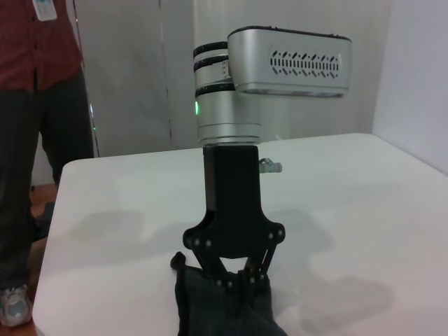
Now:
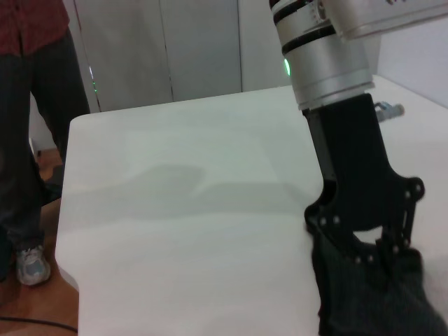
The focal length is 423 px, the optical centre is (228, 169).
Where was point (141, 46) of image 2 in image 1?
[143, 89]
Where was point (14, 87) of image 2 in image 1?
[13, 124]
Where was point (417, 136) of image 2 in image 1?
[411, 198]
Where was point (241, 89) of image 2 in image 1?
hidden
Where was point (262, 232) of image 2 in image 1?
hidden
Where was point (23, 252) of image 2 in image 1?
[7, 291]
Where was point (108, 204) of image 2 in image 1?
[94, 255]
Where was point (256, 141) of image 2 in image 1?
hidden
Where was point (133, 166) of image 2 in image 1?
[124, 215]
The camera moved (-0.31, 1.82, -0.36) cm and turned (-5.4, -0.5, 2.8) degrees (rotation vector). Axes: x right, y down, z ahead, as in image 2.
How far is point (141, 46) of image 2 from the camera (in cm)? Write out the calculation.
Same point in image 1: (143, 89)
Lens distortion: small
Without the rotation = (143, 89) rotated by (5.4, 0.5, -2.8) degrees = (140, 51)
Shift in y = 51 - 46 = 5 px, too small to triangulate
Estimated depth: about 185.5 cm
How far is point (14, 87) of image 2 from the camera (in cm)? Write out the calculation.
Same point in image 1: (13, 124)
Lens distortion: small
Without the rotation = (13, 124) rotated by (5.4, 0.5, -2.8) degrees = (12, 94)
Shift in y = 94 - 87 = 7 px, too small to triangulate
Estimated depth: about 117.3 cm
